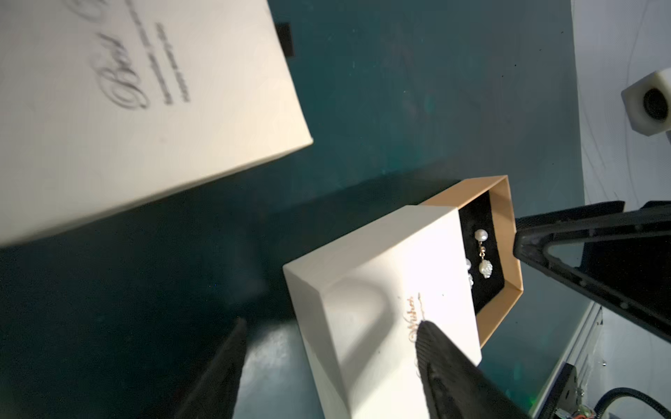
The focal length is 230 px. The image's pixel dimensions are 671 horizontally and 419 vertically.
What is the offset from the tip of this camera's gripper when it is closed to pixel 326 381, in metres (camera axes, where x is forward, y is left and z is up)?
(0.007, 0.003, -0.022)

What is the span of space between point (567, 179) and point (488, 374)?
0.928ft

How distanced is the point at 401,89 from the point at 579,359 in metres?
0.505

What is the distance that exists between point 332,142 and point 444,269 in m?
0.083

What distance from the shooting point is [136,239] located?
82mm

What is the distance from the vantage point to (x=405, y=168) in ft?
0.504

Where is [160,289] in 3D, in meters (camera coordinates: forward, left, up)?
(0.086, 0.063, -0.030)

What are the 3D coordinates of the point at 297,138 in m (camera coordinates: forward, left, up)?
(0.079, 0.012, 0.020)

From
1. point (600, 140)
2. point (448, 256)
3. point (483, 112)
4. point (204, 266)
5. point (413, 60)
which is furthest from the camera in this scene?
point (600, 140)

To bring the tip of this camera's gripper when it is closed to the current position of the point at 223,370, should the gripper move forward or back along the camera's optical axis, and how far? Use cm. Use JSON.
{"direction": "back", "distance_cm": 1.7}

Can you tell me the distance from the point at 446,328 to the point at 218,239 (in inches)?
4.55

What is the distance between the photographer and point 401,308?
0.101m

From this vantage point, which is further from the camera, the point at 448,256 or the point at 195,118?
the point at 448,256

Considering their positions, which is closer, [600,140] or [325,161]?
[325,161]

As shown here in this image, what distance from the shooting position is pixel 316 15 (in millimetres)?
119

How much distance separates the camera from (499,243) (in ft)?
0.593

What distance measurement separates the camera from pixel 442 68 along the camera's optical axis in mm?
175

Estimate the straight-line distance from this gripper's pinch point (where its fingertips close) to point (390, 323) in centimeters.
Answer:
2.4

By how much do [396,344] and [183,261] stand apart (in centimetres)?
9.1

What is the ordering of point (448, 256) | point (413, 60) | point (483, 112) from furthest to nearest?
point (483, 112) → point (413, 60) → point (448, 256)

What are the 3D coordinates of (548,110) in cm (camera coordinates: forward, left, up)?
(28.8, -26.6, 10.5)

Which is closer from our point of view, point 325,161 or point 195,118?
point 195,118

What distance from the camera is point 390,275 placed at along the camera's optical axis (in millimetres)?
97

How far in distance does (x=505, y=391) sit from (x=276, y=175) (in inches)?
11.89

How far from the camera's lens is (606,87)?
0.376 meters

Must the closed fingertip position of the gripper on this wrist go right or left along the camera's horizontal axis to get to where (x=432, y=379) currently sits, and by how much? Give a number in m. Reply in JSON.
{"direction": "right", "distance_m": 0.036}

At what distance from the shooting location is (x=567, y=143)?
1.077 feet
